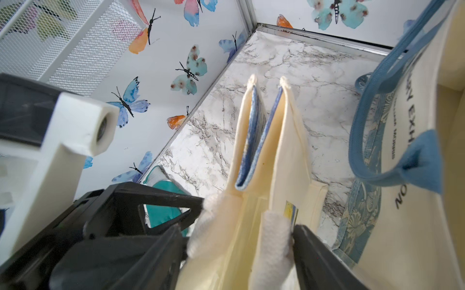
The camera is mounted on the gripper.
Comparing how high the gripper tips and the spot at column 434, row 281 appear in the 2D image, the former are higher.
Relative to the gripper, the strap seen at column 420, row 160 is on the right.
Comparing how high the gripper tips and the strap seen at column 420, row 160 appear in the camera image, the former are lower.
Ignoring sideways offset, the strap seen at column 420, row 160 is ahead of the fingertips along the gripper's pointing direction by 3 cm.
